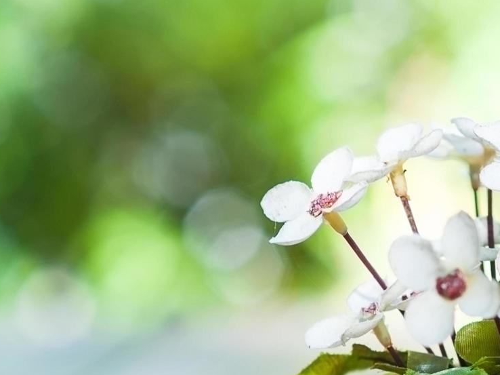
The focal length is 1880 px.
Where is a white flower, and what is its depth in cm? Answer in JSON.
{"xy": [444, 279], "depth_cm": 49.2}
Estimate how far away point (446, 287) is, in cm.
49.1
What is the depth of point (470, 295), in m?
0.490
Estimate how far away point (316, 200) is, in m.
0.532
